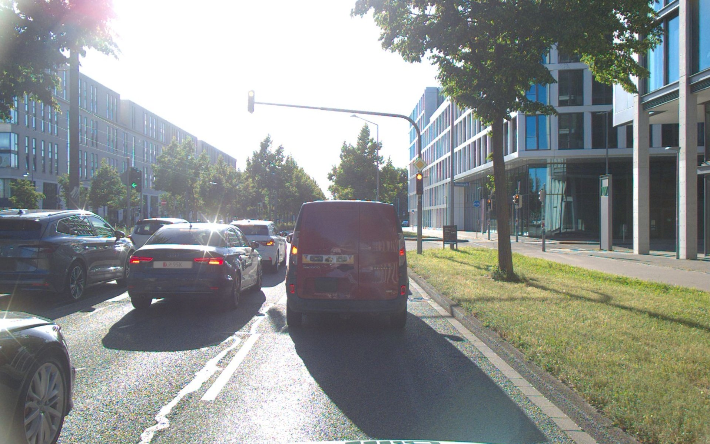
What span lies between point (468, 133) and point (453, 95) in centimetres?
5666

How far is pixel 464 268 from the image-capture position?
55.8 ft

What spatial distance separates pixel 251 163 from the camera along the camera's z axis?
7057 centimetres

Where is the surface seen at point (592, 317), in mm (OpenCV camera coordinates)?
(3473, 1334, 8718)

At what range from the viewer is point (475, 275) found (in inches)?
611

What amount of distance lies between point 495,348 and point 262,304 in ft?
16.0

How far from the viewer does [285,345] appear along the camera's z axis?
7.58m

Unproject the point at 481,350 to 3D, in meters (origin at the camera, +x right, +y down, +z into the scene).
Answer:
(1.54, 1.48, 7.25)

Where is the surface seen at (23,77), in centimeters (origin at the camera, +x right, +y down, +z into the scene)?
(-749, -311, 1359)

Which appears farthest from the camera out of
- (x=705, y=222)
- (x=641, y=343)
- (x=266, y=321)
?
(x=705, y=222)

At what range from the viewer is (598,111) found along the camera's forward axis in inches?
1922

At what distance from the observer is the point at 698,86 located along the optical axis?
24.9 metres

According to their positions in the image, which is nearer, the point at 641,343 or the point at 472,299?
the point at 641,343

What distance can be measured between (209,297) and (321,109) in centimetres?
1577

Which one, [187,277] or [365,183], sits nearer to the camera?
[187,277]

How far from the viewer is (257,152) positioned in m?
69.8

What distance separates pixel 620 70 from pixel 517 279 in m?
4.97

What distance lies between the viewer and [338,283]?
8278mm

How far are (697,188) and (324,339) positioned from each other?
76.8ft

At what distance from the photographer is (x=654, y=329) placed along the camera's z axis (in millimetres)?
7836

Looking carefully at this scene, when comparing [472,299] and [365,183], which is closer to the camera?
[472,299]

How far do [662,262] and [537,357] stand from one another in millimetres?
19398

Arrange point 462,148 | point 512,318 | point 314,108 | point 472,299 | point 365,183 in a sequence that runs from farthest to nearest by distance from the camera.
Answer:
1. point 462,148
2. point 365,183
3. point 314,108
4. point 472,299
5. point 512,318
